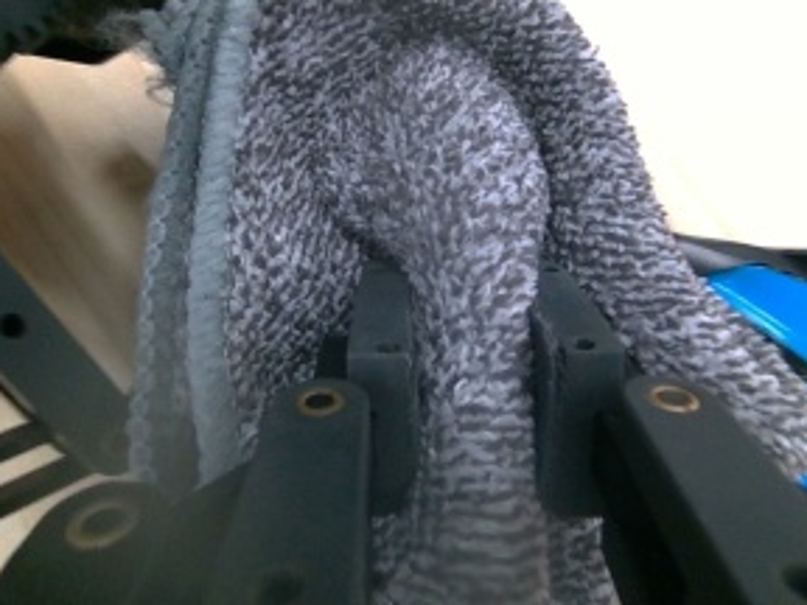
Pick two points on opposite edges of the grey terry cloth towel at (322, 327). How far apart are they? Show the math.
Actual size: about 8.4 cm
Endpoints: (133, 447), (631, 133)
Size in the image = sqrt((631 - 133)^2 + (447 - 133)^2) = 589 px
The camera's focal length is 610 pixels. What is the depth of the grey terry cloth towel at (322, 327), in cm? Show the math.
Distance from the camera = focal length * actual size / size in the image = 610 * 8.4 / 589 = 8.7 cm
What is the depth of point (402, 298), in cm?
7.8
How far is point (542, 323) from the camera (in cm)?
7.3
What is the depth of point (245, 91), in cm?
7.9
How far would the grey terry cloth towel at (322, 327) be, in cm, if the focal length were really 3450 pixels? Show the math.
Distance from the camera = focal length * actual size / size in the image = 3450 * 8.4 / 589 = 49.2 cm
